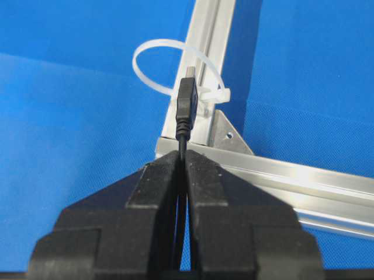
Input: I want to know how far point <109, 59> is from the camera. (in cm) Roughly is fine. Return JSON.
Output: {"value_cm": 29}
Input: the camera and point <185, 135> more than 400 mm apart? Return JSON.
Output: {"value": false}
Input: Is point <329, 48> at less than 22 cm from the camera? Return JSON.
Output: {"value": false}
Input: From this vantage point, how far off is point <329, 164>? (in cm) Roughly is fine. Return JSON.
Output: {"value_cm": 26}
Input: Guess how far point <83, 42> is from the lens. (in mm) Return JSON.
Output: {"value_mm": 300}
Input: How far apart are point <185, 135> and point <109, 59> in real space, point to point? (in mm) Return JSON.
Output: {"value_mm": 156}
